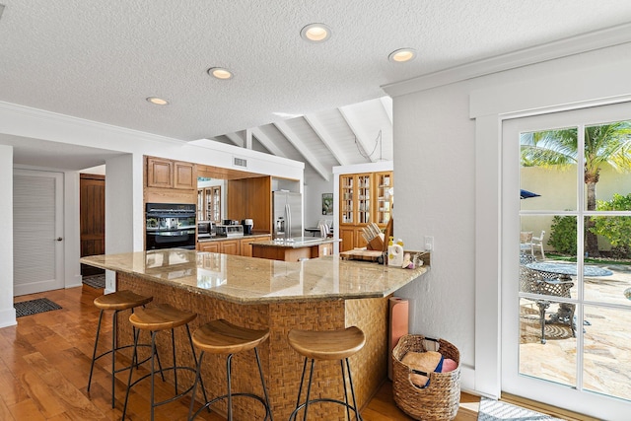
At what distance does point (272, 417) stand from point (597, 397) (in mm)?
1960

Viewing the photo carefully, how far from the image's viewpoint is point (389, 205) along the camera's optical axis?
707 cm

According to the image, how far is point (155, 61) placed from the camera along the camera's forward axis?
2178 millimetres

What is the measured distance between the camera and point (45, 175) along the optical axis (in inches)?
203

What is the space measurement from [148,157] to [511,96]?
4.18 metres

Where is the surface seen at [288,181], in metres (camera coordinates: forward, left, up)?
(7.35, 0.64, 0.68)

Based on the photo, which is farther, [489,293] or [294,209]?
[294,209]

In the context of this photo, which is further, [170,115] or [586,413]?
[170,115]

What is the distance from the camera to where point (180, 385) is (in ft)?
7.57

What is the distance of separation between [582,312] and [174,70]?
3.22 meters

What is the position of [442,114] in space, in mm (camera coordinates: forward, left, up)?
(2338, -955, 721)

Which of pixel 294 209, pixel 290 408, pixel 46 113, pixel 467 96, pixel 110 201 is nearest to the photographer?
pixel 290 408

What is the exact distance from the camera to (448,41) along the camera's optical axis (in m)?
1.91

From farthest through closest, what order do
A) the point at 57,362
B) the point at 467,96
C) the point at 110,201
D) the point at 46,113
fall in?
the point at 110,201 > the point at 46,113 > the point at 57,362 > the point at 467,96

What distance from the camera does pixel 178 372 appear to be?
2.32 metres

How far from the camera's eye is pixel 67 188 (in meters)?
5.38

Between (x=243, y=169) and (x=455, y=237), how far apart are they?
4.34m

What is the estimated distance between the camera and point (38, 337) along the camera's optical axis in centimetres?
325

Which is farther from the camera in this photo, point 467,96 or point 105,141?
point 105,141

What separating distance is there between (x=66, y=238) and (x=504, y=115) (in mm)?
6613

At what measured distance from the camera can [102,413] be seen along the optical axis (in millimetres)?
2025

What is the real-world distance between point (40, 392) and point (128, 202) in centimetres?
246

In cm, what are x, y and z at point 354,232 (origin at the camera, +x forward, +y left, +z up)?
(774, -97, -54)
